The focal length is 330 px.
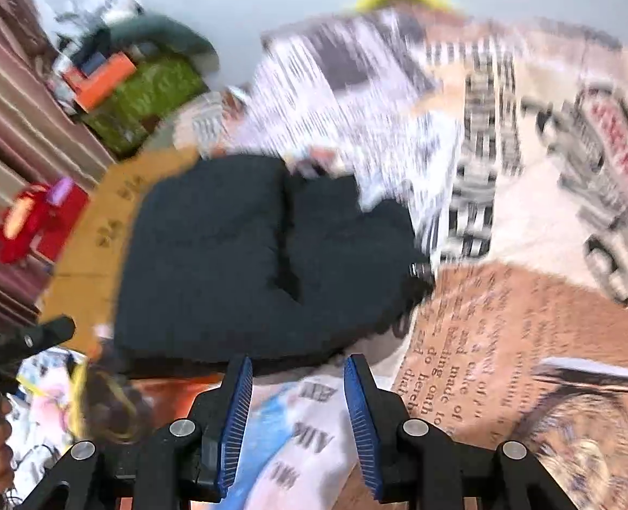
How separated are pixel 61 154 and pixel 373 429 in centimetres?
174.4

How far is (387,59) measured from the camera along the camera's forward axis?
15.20 inches

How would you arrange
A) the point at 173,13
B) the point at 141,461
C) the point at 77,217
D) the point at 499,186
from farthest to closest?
the point at 173,13
the point at 77,217
the point at 499,186
the point at 141,461

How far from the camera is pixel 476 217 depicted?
0.222m

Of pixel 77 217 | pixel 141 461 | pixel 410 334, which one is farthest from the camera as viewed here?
pixel 77 217

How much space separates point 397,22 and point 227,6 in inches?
41.13

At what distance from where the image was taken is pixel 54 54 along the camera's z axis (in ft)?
3.788

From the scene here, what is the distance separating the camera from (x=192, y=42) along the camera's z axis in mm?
1173

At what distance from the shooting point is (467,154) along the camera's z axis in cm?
28.4

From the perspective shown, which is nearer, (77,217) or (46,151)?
(77,217)

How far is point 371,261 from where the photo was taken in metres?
0.232

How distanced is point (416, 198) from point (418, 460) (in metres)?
0.233

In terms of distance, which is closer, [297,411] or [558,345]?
[558,345]

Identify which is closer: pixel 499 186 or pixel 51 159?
pixel 499 186

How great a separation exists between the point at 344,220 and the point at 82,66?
1.369m

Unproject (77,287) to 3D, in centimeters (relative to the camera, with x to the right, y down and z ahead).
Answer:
(-46.1, 5.4, 53.3)

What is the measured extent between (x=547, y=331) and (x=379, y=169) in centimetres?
22.4

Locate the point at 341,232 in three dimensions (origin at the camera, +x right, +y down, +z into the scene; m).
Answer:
(0.022, -0.018, 0.273)

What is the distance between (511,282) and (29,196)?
1.194 metres

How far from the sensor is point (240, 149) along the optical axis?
386mm

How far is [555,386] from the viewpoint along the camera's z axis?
0.143 meters

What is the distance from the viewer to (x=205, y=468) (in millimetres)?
60

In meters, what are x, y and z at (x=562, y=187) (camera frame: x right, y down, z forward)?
(0.211, -0.062, 0.223)
